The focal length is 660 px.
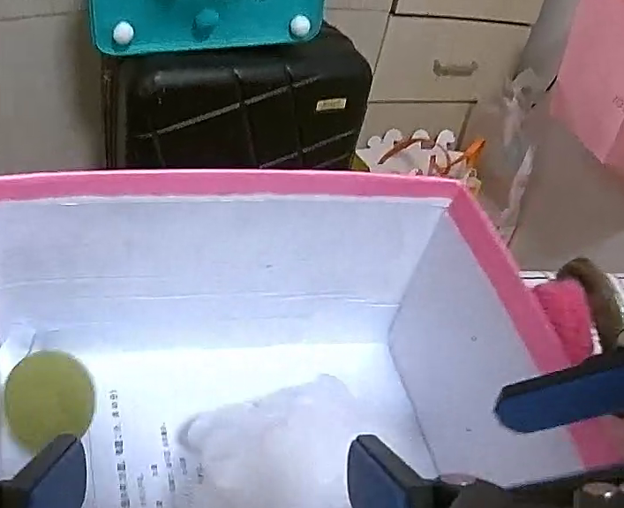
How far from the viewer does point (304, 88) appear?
86.0cm

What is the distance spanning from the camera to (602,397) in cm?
18.3

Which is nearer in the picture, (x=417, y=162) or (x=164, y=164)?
(x=164, y=164)

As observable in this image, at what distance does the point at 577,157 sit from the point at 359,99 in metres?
0.506

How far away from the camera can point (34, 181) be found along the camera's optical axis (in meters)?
0.226

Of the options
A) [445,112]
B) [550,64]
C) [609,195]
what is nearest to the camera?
[609,195]

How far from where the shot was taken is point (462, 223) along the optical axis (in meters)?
0.280

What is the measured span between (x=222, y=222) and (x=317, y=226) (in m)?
0.041

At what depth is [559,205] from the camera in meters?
1.244

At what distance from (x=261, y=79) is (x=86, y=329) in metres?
0.599

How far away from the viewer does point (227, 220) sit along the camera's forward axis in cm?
26.4

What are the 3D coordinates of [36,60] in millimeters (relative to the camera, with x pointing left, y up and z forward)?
(403, 298, 899)

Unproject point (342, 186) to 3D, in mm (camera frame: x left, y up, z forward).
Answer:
(-12, 27, 269)

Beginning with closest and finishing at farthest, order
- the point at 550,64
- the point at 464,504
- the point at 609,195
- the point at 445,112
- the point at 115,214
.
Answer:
the point at 464,504 → the point at 115,214 → the point at 609,195 → the point at 550,64 → the point at 445,112

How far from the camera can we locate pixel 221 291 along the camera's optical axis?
291mm

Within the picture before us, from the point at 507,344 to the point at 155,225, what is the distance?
0.483ft

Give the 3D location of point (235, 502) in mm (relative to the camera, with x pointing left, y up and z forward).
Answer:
(26, -90, 226)

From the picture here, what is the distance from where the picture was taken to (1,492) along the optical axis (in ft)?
0.331

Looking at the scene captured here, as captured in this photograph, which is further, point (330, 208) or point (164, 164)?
point (164, 164)

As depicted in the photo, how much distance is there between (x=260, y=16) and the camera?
79.5 cm

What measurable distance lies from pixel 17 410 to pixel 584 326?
0.929 feet

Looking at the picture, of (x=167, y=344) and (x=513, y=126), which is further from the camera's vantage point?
(x=513, y=126)

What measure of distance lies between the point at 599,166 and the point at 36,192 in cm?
110.3
